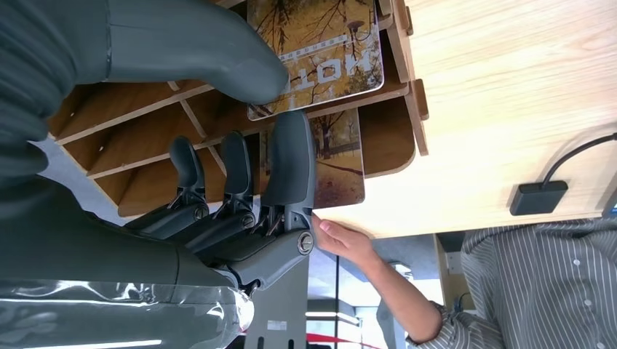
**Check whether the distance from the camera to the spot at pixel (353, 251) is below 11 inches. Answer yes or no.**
No

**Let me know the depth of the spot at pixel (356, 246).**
~20.1 inches

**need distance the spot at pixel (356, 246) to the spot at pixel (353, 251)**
~0.4 inches

